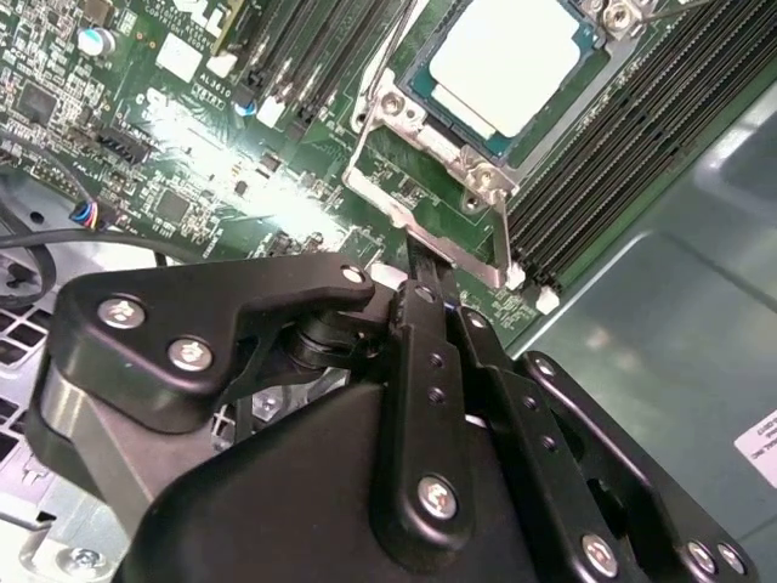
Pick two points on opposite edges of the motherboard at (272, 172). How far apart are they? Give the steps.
Actual span ~ 27.0 cm
Edges: (26, 172), (679, 172)
Span in the image = 679 - 26 = 653 px
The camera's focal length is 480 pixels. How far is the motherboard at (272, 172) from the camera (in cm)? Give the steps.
Distance = focal length * actual span / span in the image = 480 * 27.0 / 653 = 19.8 cm
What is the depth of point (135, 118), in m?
0.184
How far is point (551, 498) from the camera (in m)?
0.071
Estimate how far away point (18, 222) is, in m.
0.195
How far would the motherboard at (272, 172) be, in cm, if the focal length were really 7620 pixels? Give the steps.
Distance = focal length * actual span / span in the image = 7620 * 27.0 / 653 = 315.1 cm
